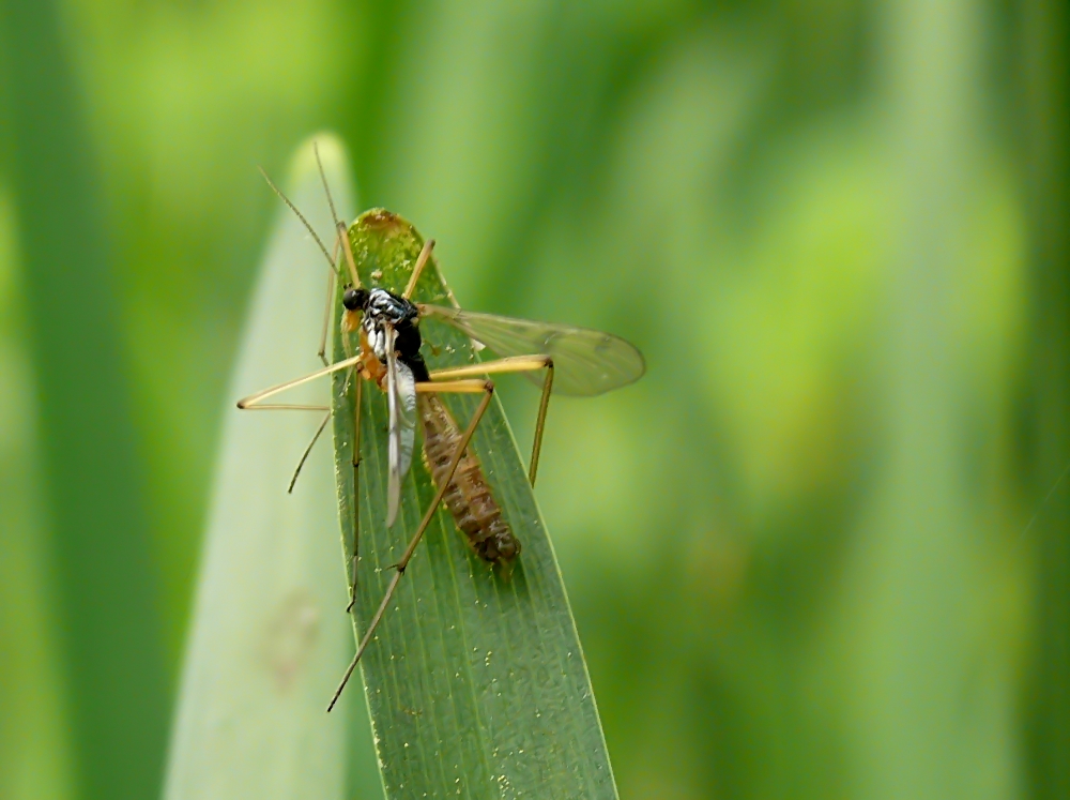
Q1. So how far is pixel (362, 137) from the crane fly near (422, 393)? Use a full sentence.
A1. The Euclidean distance from pixel (362, 137) to the crane fly near (422, 393) measures 2.2 centimetres.

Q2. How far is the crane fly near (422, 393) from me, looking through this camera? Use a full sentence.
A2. The camera depth at the crane fly near (422, 393) is 4.8 centimetres.

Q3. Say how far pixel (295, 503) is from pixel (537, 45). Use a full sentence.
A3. distance from pixel (295, 503) to pixel (537, 45) is roughly 3.3 centimetres

